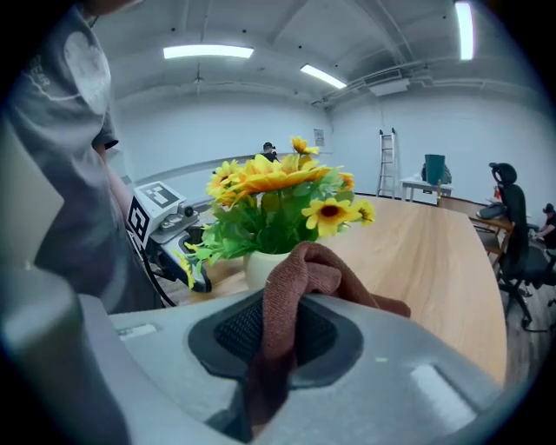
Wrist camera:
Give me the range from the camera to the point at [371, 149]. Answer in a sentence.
Measured from the camera, the point at [371, 149] is 3.11 metres away.
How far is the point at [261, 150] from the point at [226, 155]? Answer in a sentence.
Between the point at [261, 150] and the point at [226, 155], the distance is 0.88 metres.
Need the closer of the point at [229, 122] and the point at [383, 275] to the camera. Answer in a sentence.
The nearer to the camera, of the point at [229, 122] and the point at [383, 275], is the point at [383, 275].
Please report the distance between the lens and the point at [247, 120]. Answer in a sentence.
Looking through the camera, the point at [247, 120] is about 2.60 metres away.
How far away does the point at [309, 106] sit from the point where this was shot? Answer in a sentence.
The point at [309, 106] sits 3.27 metres from the camera.
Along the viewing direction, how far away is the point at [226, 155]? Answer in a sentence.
Looking through the camera, the point at [226, 155] is about 2.61 metres away.
